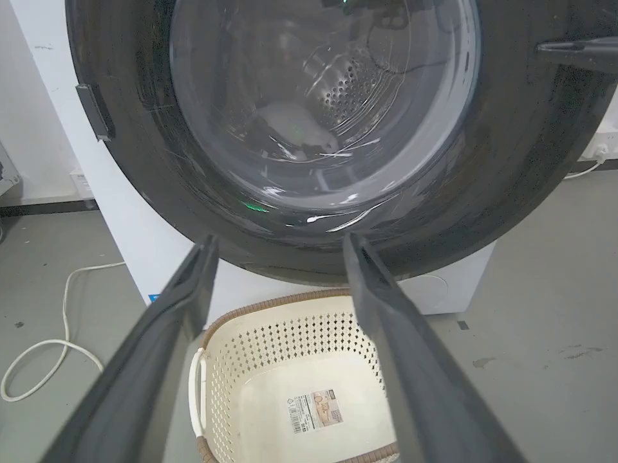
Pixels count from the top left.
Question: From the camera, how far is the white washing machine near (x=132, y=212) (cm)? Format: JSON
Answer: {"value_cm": 43.3}

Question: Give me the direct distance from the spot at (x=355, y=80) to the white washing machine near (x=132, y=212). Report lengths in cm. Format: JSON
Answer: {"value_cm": 35.4}

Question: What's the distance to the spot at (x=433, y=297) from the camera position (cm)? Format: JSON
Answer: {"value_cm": 60.0}

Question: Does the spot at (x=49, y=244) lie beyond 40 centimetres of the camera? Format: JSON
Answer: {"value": true}

